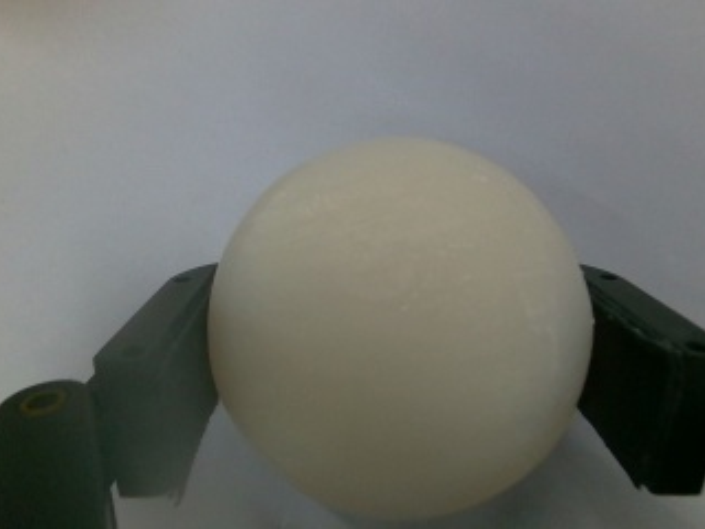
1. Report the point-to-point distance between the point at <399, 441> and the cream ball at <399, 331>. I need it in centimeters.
My estimate is 1.6 centimetres.
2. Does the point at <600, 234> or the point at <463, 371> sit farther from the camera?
I think the point at <600, 234>.
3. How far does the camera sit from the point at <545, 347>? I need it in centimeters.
Estimated at 7.1 centimetres.
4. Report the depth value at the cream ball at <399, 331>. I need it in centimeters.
About 6.9 centimetres from the camera.
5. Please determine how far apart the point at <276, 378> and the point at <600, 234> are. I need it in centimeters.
Straight line: 8.8 centimetres.
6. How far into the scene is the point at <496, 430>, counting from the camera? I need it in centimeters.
I'd say 6.9 centimetres.
